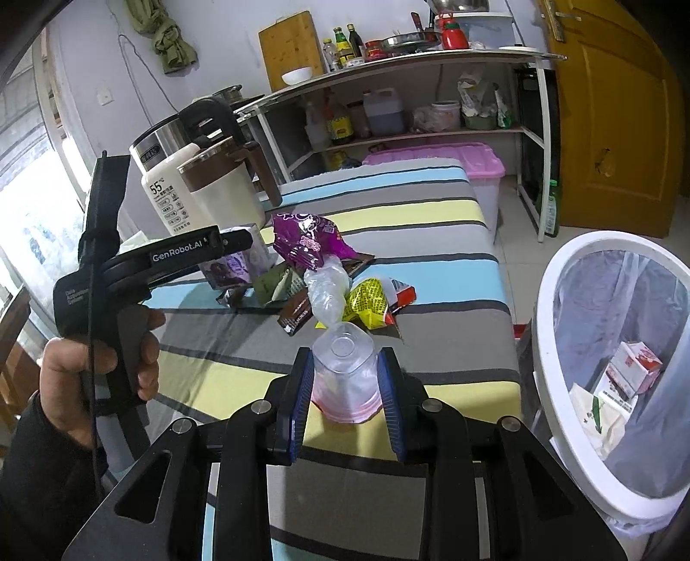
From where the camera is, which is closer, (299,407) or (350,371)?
(299,407)

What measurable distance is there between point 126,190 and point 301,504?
1.477m

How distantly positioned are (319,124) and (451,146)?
1.936ft

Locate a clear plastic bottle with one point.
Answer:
(343,371)

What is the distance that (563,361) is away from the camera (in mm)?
195

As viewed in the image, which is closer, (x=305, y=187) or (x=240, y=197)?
(x=240, y=197)

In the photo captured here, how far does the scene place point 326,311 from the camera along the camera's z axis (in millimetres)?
139

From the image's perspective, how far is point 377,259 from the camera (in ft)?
0.737

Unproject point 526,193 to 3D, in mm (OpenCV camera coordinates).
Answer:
(867, -459, 974)

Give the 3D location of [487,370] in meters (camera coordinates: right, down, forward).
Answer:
(0.080, 0.045, 0.128)

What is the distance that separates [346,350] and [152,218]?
146.6cm

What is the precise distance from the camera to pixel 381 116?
0.951 metres

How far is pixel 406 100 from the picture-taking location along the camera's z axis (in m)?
0.968

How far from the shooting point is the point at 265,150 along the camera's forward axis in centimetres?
90.5

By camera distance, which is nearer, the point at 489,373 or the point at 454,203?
the point at 489,373

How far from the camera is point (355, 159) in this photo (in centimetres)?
118.2

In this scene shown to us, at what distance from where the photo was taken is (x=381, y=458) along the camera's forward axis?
113mm

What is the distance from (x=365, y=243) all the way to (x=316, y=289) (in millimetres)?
112
